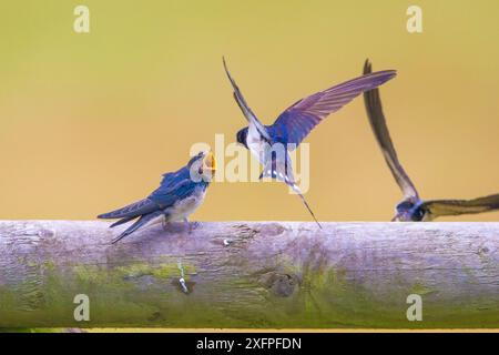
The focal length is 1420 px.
So how far away from us is the barn swallow at x=296, y=125 in this picture?
=> 1.46 m
